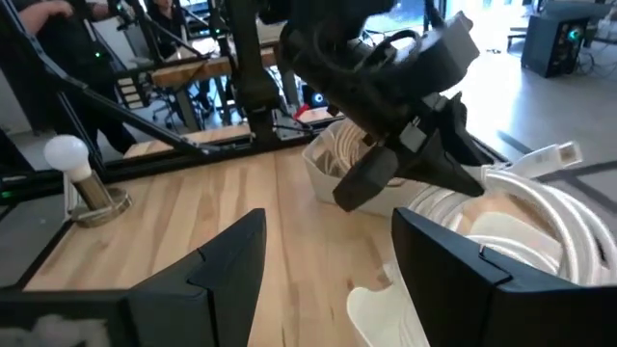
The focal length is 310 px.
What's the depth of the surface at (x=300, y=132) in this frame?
67 centimetres
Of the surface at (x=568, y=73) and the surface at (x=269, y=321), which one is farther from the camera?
the surface at (x=568, y=73)
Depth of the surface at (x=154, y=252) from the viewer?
46 centimetres
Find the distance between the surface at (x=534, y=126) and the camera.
219 centimetres
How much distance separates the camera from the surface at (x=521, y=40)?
343 centimetres
